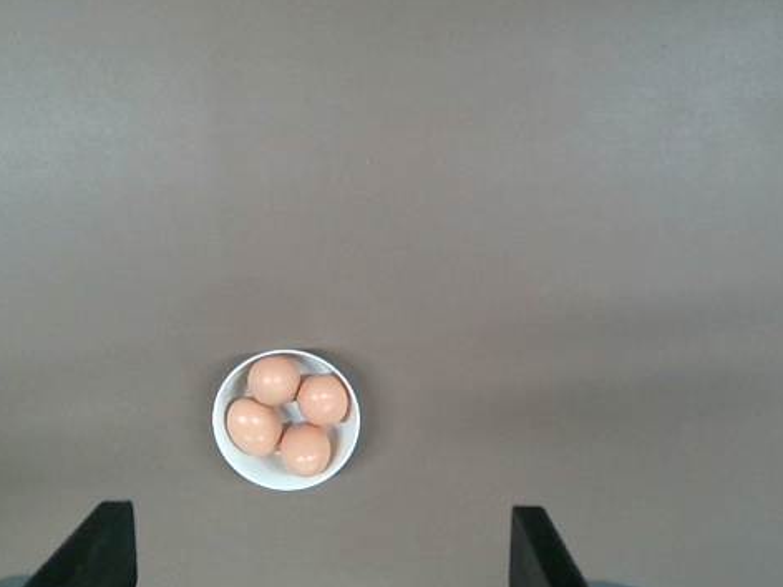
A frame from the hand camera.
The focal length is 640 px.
is the egg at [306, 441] narrow enough for a gripper opening of 0.73 inches?
1) No
2) Yes
Answer: 1
In which direction, left or right, would the bowl at [269, 473] need to slide to be horizontally centred in this wrist-camera image?
1) left
2) right
Answer: 2
